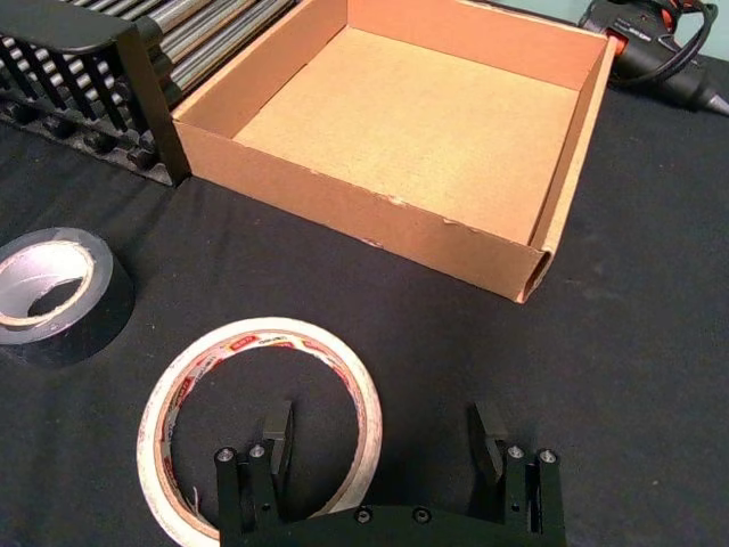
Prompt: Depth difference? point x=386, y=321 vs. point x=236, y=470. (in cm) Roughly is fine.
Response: by 6 cm

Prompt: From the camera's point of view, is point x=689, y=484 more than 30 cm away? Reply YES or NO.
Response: NO

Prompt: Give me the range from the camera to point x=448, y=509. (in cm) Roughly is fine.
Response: Approximately 16 cm.

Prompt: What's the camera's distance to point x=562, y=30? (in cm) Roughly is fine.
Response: Approximately 30 cm.

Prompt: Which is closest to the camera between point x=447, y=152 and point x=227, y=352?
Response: Point x=227, y=352 is the nearer one.

